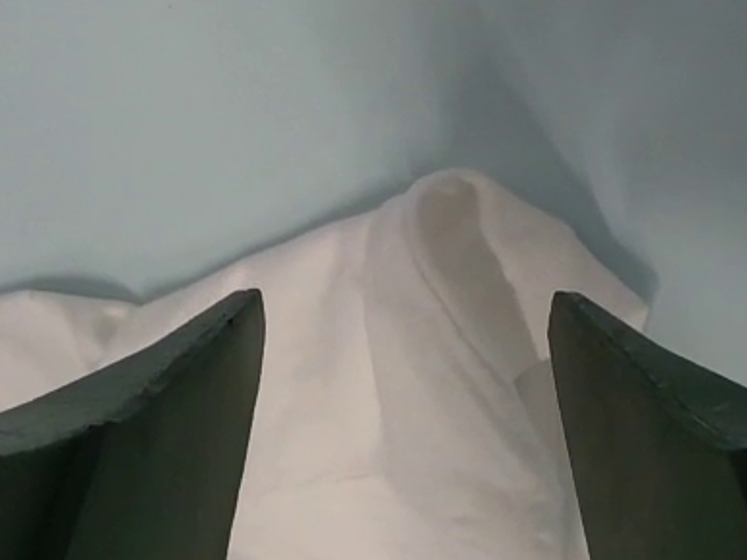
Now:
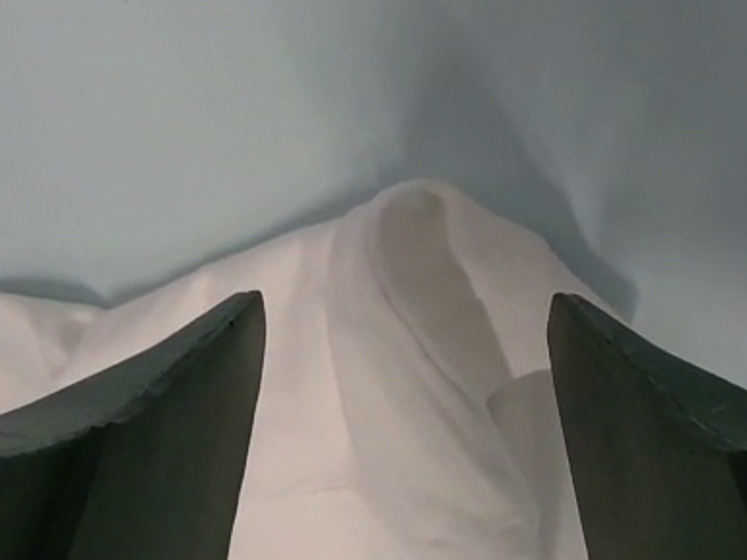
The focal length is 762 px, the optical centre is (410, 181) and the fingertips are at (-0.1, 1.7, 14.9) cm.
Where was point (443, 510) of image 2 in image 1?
[470, 486]
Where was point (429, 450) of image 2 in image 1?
[460, 426]
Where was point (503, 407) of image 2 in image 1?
[530, 387]
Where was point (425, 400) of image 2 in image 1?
[459, 379]
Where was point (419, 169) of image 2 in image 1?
[455, 159]
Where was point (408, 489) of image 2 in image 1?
[436, 467]
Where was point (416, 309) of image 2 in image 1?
[452, 290]
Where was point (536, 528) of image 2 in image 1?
[561, 504]
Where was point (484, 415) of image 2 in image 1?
[512, 394]
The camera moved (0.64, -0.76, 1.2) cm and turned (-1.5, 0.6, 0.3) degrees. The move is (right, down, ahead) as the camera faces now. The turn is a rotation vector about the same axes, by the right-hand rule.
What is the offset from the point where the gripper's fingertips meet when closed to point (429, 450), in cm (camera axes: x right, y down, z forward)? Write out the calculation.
Same point in image 1: (460, 426)
Lens distortion: small
With the camera's turn undone = (460, 426) rotated by (1.5, -0.6, -0.3) degrees = (453, 404)
Shift in y = 404 - 450 = -46 px
Pixels from centre = 404 - 181 = 223 px
Depth = (focal length * move down - pixels from centre * move ahead) / shift = (762 * (-0.76) - 223 * 1.2) / (-46) = (-579.12 - 267.6) / (-46) = -846.72 / (-46) = 18.4 cm
Right of the camera = (x - centre x) * depth / focal length = (429 - 410) * 18.4 / 762 = 0.5 cm
Down from the camera = (y - centre y) * depth / focal length = (450 - 181) * 18.4 / 762 = 6.5 cm
Offset = (right, down, depth) - fingertips = (0.5, 6.5, 18.4) - (-0.1, 1.7, 14.9) = (0.6, 4.8, 3.5) cm
Between the fingers? no
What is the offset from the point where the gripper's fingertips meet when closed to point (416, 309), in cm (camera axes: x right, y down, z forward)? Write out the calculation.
Same point in image 1: (452, 290)
Lens distortion: small
With the camera's turn undone = (452, 290) rotated by (1.5, -0.6, -0.3) degrees = (444, 269)
Shift in y = 269 - 309 = -40 px
Pixels from centre = 269 - 181 = 88 px
Depth = (focal length * move down - pixels from centre * move ahead) / shift = (762 * (-0.76) - 88 * 1.2) / (-40) = (-579.12 - 105.6) / (-40) = -684.72 / (-40) = 17.1 cm
Right of the camera = (x - centre x) * depth / focal length = (416 - 410) * 17.1 / 762 = 0.1 cm
Down from the camera = (y - centre y) * depth / focal length = (309 - 181) * 17.1 / 762 = 2.9 cm
Offset = (right, down, depth) - fingertips = (0.1, 2.9, 17.1) - (-0.1, 1.7, 14.9) = (0.2, 1.2, 2.2) cm
Between the fingers? no
